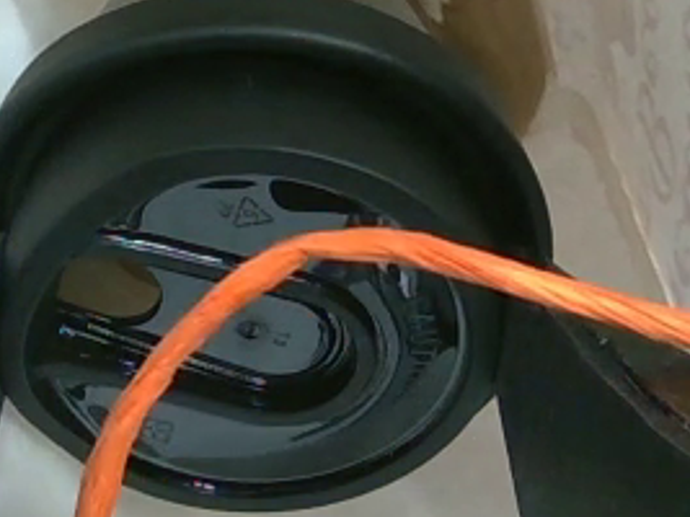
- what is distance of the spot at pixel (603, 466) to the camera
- 9.9 centimetres.
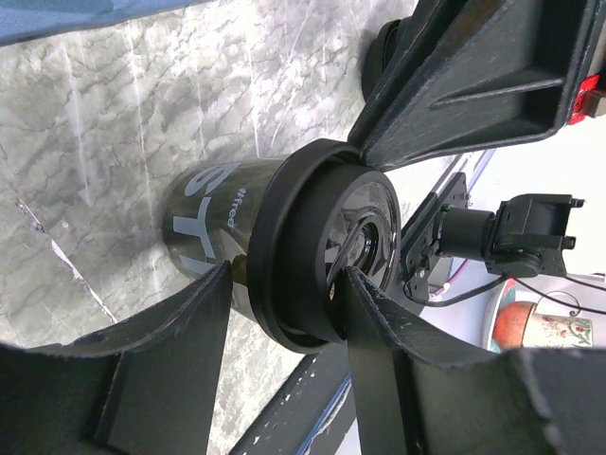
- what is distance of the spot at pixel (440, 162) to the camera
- 47.7 centimetres.
